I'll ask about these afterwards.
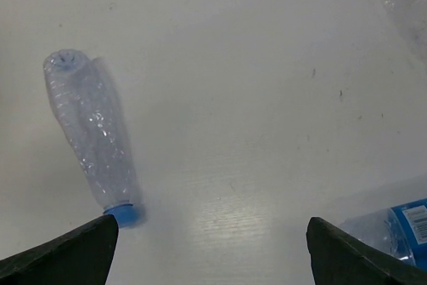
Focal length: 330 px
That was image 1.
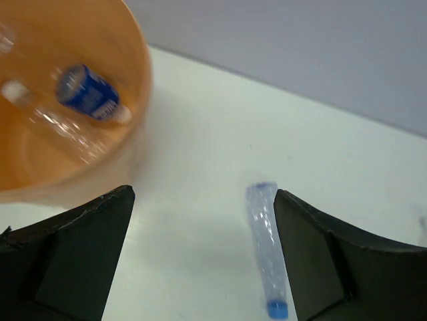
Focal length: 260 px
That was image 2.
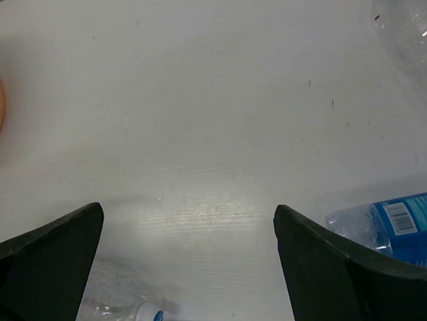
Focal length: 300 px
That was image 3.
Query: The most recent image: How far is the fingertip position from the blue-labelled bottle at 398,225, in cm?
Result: The gap is 20.0 centimetres.
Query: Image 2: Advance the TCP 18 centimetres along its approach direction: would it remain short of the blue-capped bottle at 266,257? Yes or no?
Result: No.
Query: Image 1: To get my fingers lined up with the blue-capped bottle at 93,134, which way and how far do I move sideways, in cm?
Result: Maybe 15.4 centimetres to the left.
